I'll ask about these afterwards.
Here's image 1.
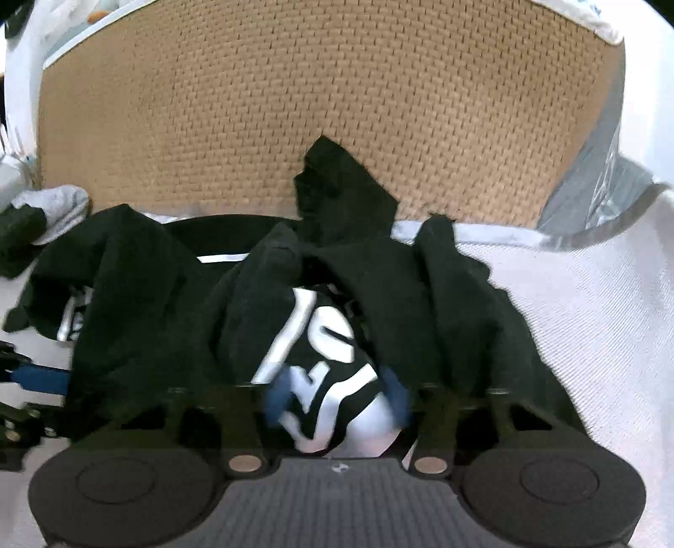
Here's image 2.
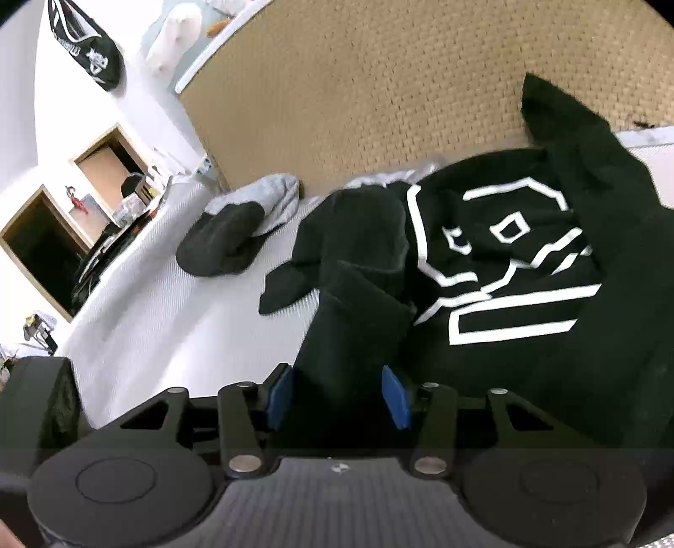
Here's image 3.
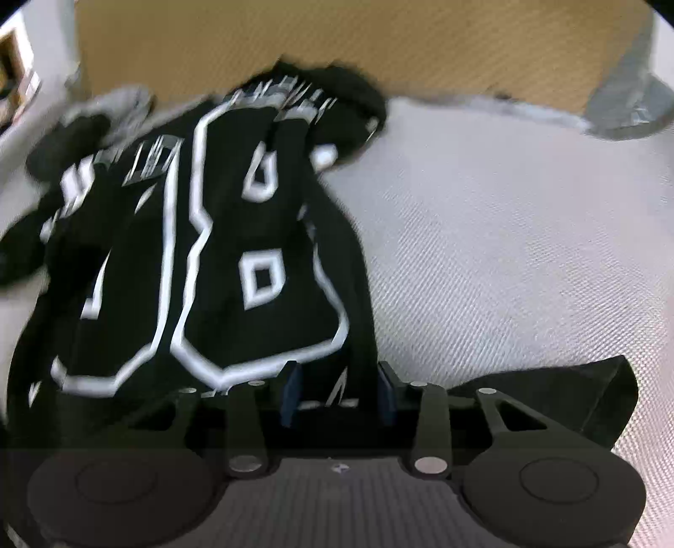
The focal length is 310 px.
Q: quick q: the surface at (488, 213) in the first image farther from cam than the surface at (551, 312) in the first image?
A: yes
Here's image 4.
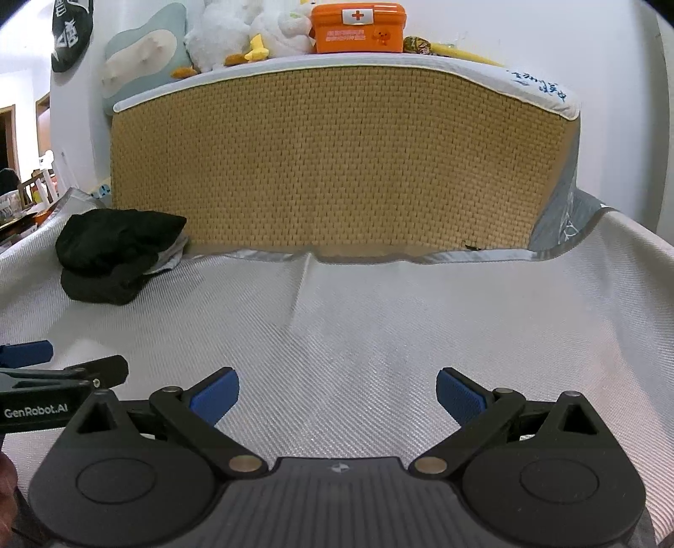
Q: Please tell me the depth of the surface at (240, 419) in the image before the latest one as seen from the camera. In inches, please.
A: I'd estimate 2.6 inches.
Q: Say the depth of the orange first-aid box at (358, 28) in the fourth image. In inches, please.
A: About 17.3 inches.
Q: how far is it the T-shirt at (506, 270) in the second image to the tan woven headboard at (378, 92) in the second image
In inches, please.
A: About 13.2 inches.
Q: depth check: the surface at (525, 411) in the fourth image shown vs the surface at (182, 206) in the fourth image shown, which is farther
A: The surface at (182, 206) in the fourth image shown is more distant.
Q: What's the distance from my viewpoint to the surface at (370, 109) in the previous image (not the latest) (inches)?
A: 10.2 inches from the camera.
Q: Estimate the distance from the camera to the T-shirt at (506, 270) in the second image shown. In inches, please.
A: 9.3 inches or so.
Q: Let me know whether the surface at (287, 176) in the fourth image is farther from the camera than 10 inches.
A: yes
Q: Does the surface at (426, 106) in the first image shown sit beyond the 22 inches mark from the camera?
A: no
